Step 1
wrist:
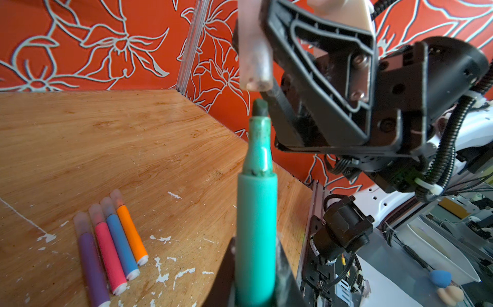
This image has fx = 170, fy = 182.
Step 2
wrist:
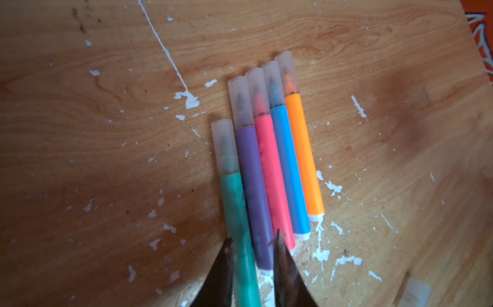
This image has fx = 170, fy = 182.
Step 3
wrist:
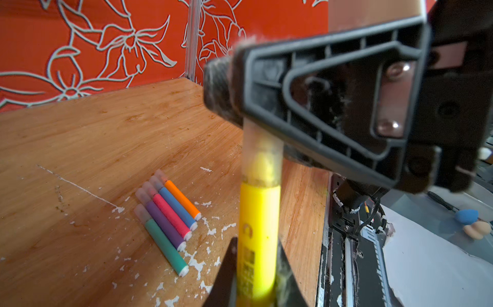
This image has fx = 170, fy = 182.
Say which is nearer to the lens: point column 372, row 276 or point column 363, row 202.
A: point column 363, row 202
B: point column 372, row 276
B
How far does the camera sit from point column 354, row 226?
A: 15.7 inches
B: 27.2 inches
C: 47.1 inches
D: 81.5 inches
A
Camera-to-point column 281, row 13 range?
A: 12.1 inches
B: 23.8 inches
B
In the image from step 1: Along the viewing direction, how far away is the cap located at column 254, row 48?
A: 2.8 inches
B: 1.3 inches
A
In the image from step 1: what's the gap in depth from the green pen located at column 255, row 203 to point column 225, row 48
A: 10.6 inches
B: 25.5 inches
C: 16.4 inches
B
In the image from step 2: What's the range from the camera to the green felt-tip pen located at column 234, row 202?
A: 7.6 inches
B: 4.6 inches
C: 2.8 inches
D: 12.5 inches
B
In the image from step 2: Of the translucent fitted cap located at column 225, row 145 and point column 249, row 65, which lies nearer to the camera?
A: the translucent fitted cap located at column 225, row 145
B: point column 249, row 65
A
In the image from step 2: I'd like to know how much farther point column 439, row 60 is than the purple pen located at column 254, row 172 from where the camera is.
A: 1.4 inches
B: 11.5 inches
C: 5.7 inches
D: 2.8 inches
C
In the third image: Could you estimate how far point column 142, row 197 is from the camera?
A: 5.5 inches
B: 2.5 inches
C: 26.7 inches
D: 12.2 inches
D
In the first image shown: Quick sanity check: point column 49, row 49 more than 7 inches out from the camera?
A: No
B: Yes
B
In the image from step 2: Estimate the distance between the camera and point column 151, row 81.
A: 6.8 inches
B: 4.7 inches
B
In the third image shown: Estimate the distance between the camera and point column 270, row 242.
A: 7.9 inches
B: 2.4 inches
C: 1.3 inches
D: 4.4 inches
B
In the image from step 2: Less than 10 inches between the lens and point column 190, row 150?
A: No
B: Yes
B
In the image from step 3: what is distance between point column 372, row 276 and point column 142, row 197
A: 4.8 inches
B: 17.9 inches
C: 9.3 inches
B
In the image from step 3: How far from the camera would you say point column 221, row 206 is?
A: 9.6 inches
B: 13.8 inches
B
